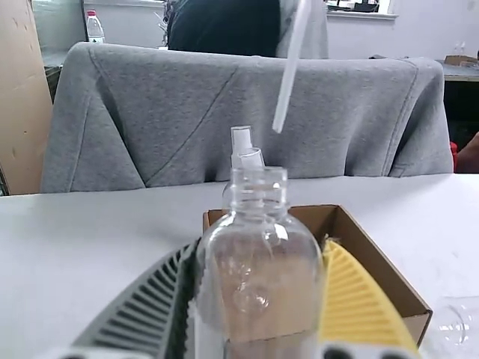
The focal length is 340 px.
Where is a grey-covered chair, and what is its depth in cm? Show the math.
Location: (225, 111)
Edges: (52, 118), (443, 105)
Size in pixels = sqrt((443 - 52)**2 + (118 - 105)**2) = 391 px
Physical size ~ 54.7 cm
Depth = focal length * physical size / size in pixels = 340 * 54.7 / 391 = 47.6 cm
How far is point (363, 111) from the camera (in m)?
0.508
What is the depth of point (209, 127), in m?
0.490
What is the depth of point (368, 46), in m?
2.122
